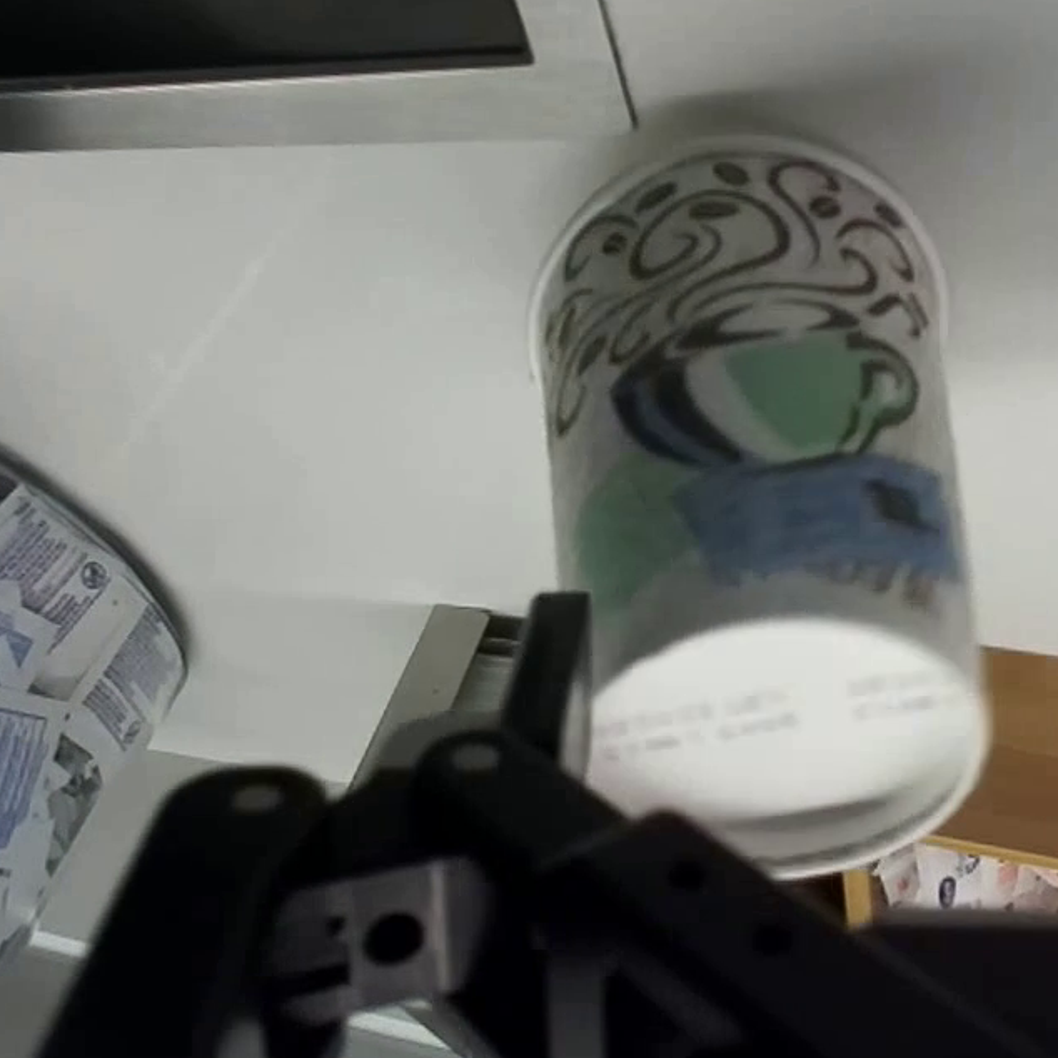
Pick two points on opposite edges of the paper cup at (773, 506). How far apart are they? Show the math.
Physical size ≈ 6.5 cm
Opposite edges: (558, 528), (955, 488)
Apparent size = √((955 - 558)² + (528 - 488)²) = 399 px
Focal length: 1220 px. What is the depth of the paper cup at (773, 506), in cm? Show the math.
Distance from the camera = focal length × physical size / apparent size = 1220 × 6.5 / 399 = 19.9 cm
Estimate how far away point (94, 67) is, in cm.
27.9
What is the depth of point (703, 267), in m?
0.21
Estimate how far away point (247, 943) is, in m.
0.09
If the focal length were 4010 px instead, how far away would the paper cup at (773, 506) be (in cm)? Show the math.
Distance from the camera = focal length × physical size / apparent size = 4010 × 6.5 / 399 = 65.3 cm
